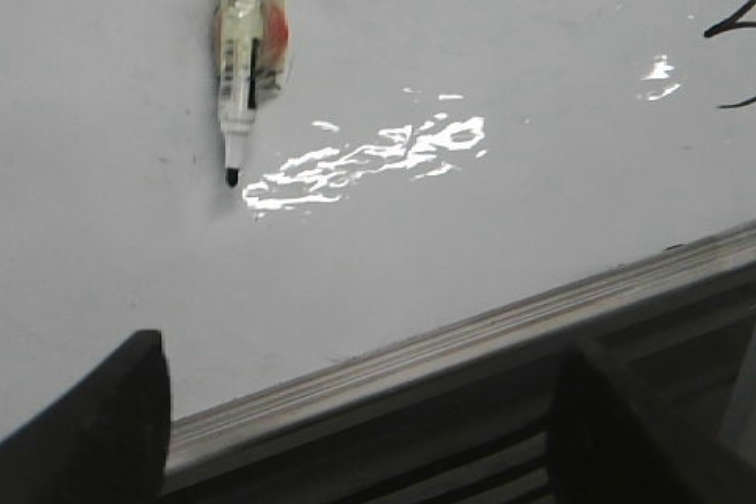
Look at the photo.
I need to move sideways to line up with the marker, and the move is 4 centimeters to the left.
The distance from the camera to the marker is 29 centimeters.
